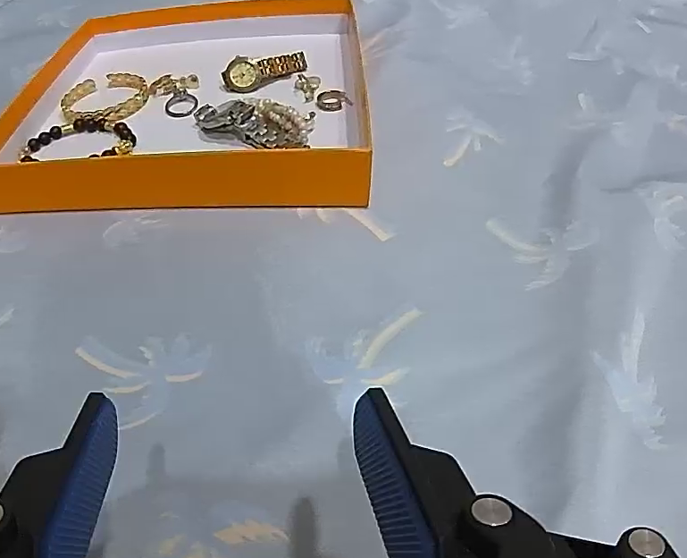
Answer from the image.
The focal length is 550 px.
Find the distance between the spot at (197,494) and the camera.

158 millimeters

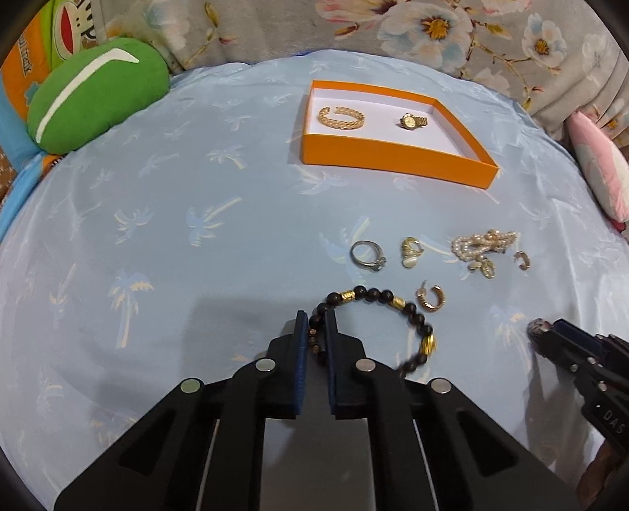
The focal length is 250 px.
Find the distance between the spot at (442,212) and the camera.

188 millimeters

